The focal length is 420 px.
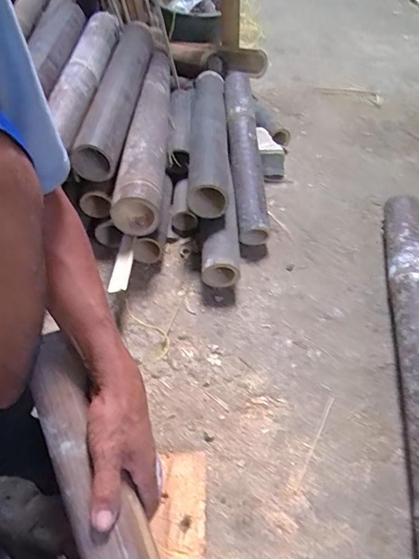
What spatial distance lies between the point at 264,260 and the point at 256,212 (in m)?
0.093

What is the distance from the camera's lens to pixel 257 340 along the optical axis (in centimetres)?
69.3

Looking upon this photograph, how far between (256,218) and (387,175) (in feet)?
1.626

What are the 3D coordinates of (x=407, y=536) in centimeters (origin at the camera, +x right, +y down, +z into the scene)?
(24.5, 31.8, 52.0)

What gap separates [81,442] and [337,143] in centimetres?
95.3

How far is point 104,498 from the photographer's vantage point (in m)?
0.371

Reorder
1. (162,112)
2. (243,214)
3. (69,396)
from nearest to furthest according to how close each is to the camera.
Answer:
(69,396), (243,214), (162,112)

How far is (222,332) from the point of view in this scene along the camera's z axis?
698 millimetres

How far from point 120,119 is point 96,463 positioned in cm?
58.1

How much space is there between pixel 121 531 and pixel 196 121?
75.6 cm

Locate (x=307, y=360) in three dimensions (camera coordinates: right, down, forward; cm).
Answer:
(15.7, 13.0, 67.3)

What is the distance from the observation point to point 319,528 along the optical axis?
51.7cm

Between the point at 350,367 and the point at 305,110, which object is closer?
the point at 350,367

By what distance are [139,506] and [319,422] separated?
30.6 cm

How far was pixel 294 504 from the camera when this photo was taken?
0.535 m

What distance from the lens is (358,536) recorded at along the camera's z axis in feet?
1.690

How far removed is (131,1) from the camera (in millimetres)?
1205

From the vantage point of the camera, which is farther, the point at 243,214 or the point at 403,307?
the point at 243,214

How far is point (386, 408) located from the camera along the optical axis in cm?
63.2

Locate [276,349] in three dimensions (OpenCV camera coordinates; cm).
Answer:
(10.8, 11.4, 68.3)

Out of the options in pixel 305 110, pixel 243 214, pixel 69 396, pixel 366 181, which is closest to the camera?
pixel 69 396

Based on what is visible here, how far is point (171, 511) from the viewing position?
0.487 m
